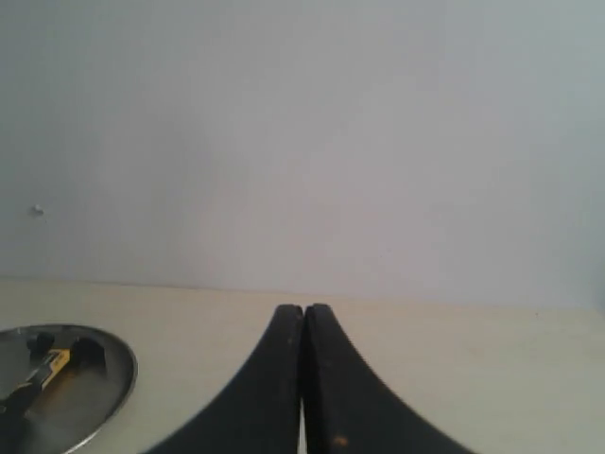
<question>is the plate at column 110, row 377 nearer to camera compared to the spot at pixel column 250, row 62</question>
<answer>Yes.</answer>
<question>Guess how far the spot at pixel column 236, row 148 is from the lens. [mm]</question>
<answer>681</answer>
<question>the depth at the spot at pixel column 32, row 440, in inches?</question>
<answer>17.7</answer>
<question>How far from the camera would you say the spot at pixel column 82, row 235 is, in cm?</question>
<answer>74.8</answer>
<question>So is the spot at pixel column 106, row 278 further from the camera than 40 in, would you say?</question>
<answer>No.</answer>
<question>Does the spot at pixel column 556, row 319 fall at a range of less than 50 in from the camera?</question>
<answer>Yes.</answer>
